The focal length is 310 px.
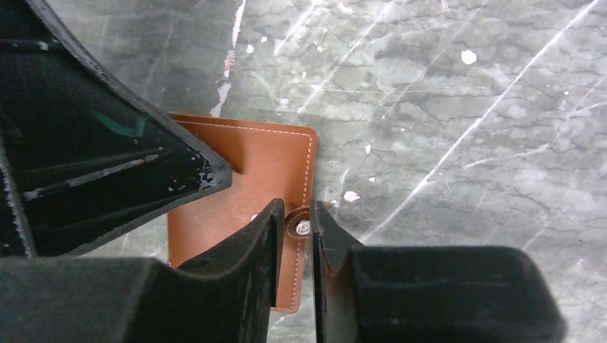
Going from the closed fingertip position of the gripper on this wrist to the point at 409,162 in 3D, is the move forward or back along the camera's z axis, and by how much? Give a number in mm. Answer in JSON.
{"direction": "forward", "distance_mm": 23}

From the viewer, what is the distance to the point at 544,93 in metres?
0.16

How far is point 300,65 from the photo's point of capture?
16.1cm

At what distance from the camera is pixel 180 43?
6.31 inches

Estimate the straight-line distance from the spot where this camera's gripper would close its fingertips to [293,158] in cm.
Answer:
2.6

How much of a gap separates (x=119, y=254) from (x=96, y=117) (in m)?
0.13

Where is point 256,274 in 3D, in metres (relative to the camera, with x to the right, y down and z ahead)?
(-0.013, 0.026, 0.077)

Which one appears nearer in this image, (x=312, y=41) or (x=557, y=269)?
(x=312, y=41)

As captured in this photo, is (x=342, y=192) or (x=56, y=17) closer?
(x=56, y=17)

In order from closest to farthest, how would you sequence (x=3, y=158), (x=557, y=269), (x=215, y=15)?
(x=3, y=158), (x=215, y=15), (x=557, y=269)

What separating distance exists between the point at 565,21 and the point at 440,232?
12.4 centimetres

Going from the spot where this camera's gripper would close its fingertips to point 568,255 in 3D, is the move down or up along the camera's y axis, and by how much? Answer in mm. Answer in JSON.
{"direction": "down", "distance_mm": 33}

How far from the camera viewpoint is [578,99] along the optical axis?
0.16 meters

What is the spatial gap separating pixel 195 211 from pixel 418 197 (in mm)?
125

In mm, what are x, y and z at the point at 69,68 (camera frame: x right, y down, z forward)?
(-71, -30, 91)

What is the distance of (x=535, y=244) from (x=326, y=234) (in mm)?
156

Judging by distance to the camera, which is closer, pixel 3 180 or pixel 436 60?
pixel 3 180

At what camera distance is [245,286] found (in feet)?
0.21

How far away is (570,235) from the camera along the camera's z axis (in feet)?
0.59

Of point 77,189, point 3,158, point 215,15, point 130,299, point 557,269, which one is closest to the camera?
point 130,299

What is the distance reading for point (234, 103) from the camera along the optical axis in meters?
0.17

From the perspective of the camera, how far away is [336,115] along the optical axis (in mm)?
167

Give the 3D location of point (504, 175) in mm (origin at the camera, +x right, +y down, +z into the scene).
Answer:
(110, 3, 172)

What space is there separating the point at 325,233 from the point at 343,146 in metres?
0.08

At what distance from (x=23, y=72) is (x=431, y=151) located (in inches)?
6.69

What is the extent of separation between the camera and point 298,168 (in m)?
0.16

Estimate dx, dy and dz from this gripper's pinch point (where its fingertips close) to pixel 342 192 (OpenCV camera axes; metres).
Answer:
(0.025, -0.006, 0.029)
